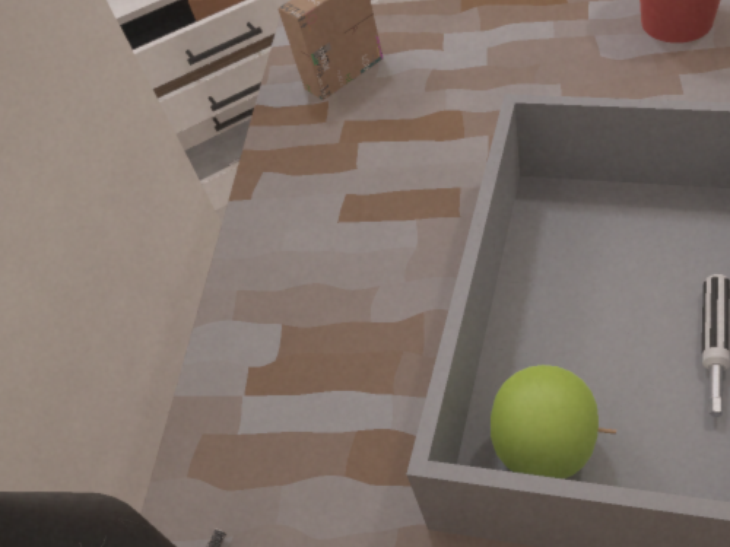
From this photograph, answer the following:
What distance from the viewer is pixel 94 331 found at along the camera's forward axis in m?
0.80

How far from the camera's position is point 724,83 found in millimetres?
640

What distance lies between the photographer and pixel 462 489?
39.4cm

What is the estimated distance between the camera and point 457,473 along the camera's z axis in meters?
0.39

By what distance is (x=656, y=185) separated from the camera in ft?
1.90

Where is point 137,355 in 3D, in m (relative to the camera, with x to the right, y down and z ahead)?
(-0.239, 0.089, 0.876)

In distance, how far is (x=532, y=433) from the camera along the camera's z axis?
41.0 centimetres

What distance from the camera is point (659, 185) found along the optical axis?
0.58 metres

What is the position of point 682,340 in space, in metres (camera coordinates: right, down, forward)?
(0.206, 0.044, 0.491)

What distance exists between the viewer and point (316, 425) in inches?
20.23

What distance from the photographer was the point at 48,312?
73.3cm
